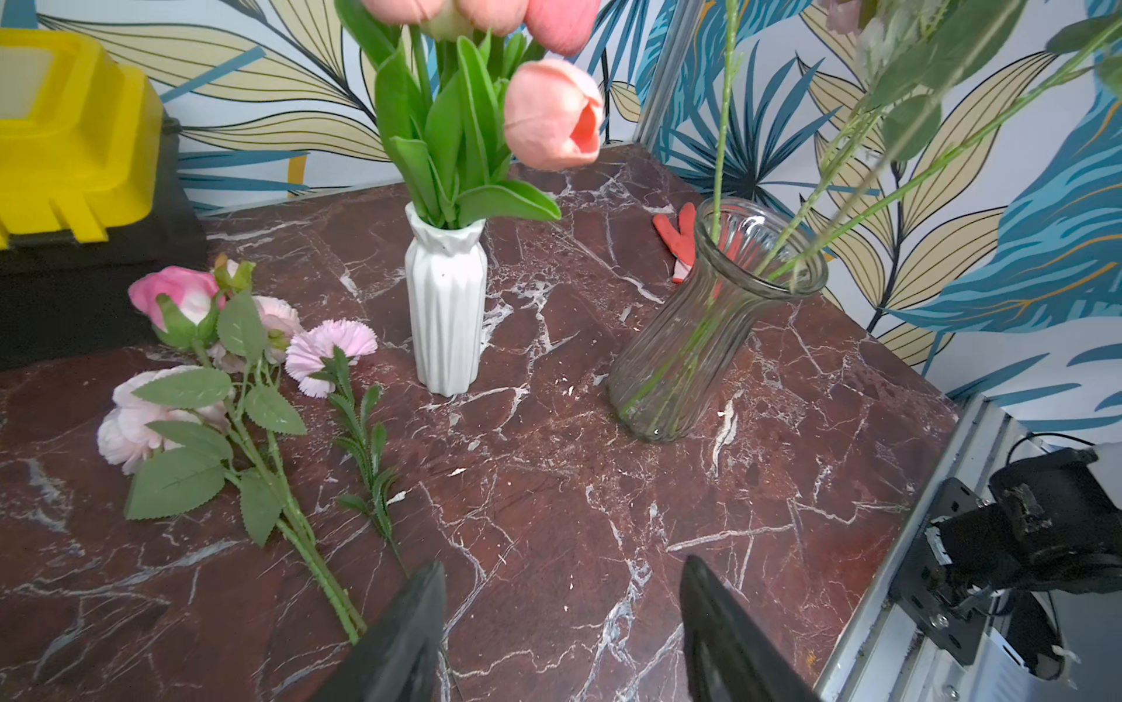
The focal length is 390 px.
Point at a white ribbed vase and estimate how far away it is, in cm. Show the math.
Position in the image: (446, 317)
Endpoints: (408, 299), (485, 299)
Size in pixels = 485 − 408 = 77 px
Actual size ≈ 5.8 cm
Distance from the camera = focal length × actual size ÷ size in pixels = 390 × 5.8 ÷ 77 = 29.4 cm
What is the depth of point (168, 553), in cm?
27.6
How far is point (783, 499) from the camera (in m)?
0.412
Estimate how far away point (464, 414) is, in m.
0.388
